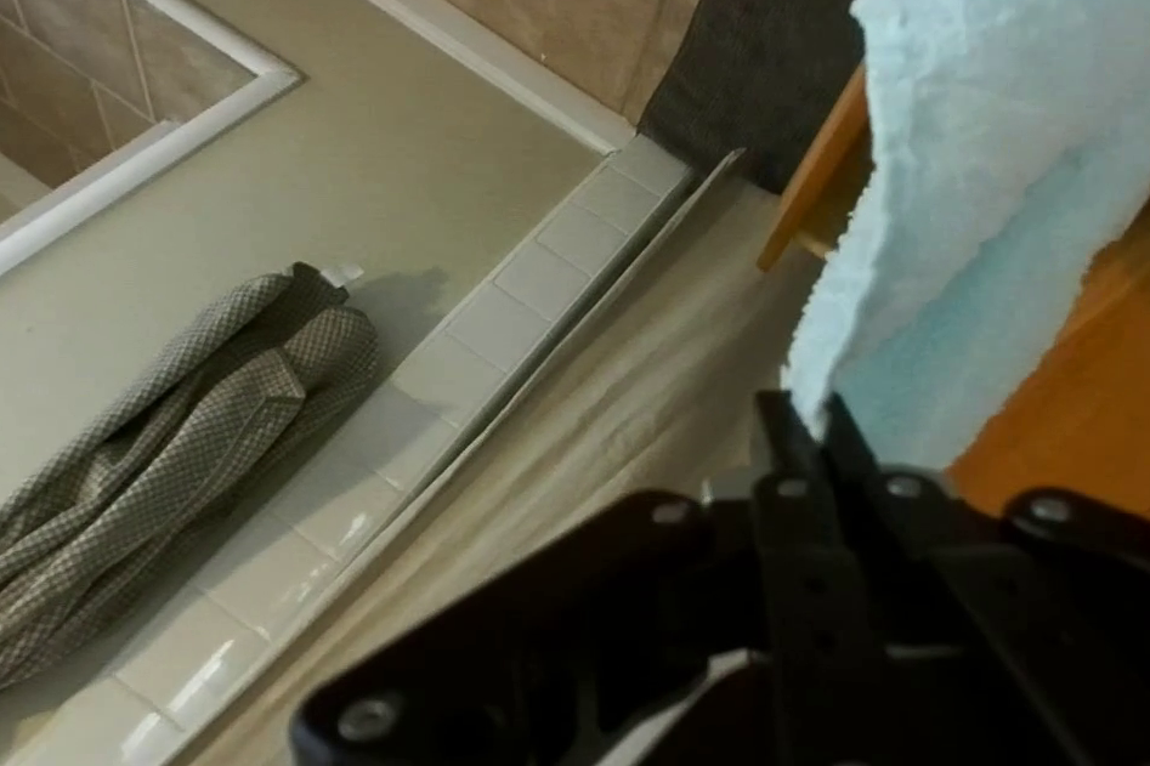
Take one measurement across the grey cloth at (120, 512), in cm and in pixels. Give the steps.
Real size ~ 17.1 cm
Edge pixels: (62, 449), (166, 563)
Size in the image = sqrt((166 - 62)**2 + (563 - 449)**2) = 154 px
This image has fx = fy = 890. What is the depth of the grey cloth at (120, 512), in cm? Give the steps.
Depth = focal length * real size / size in the image = 890 * 17.1 / 154 = 98.8 cm
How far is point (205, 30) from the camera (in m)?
1.524
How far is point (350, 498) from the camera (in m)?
1.132
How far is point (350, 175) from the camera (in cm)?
143.5
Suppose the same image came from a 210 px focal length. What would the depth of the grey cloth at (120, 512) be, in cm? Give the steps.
Depth = focal length * real size / size in the image = 210 * 17.1 / 154 = 23.3 cm
